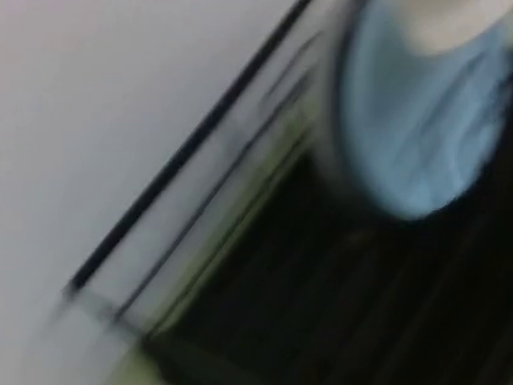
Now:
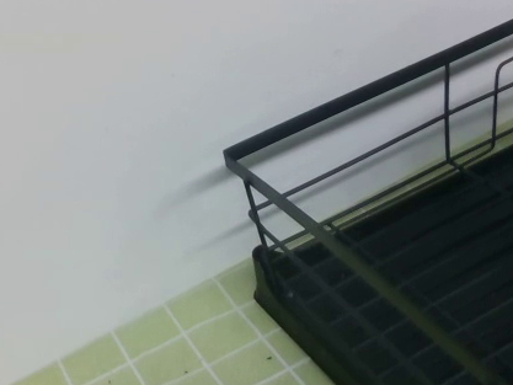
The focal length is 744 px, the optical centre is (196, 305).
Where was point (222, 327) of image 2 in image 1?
out of view
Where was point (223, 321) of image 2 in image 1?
out of view
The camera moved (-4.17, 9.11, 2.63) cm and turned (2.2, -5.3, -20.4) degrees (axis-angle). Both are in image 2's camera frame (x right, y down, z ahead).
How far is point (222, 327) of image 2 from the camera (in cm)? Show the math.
Match in image 1: out of view, so can't triangulate
Depth ~ 59.0 cm
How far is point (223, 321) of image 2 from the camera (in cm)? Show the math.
Match in image 1: out of view, so can't triangulate
Depth ~ 59.4 cm
